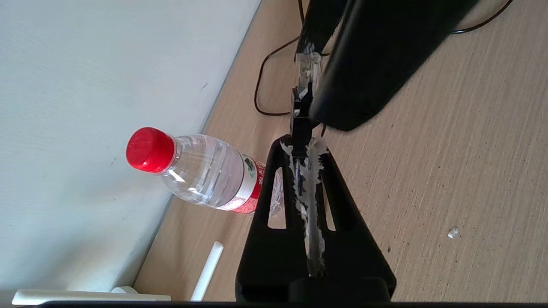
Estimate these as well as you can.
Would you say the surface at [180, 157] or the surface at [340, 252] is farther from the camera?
the surface at [180, 157]

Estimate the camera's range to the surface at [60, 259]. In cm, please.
around 34.5 cm

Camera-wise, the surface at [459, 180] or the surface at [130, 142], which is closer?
the surface at [130, 142]

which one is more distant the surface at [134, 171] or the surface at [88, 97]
the surface at [134, 171]

